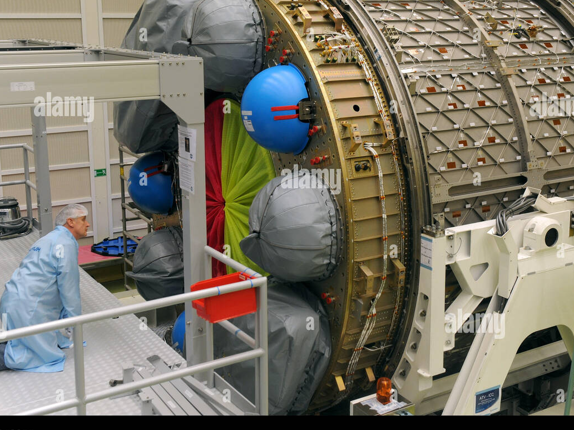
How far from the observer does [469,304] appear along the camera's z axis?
5645mm

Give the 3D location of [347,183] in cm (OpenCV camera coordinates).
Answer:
(46, -24, 539)

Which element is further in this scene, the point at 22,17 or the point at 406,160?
the point at 22,17

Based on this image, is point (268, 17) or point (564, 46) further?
point (564, 46)

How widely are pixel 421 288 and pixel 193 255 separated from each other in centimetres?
178

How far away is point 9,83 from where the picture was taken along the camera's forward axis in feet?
13.9

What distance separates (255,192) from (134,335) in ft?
5.52

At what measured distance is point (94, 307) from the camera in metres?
6.62

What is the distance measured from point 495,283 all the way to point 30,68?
3.77 meters

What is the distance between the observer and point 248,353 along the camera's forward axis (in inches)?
182

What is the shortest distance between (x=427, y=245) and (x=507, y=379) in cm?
178

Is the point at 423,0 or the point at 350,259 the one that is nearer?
the point at 350,259

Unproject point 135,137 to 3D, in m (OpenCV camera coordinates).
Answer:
(-1.49, -0.76, 7.09)

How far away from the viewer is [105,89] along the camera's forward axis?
4574 mm

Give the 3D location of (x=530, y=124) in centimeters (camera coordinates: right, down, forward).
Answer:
(219, -82, 636)

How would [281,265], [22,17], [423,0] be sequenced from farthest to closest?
[22,17]
[423,0]
[281,265]

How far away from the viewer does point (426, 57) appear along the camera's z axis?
618 centimetres

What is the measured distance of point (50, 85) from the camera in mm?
4352

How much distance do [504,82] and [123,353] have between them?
4.03 metres

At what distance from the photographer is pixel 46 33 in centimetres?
1054

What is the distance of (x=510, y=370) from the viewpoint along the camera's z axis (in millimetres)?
6242

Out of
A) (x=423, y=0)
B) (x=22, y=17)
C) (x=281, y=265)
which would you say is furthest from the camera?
(x=22, y=17)

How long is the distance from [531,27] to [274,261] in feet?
12.1
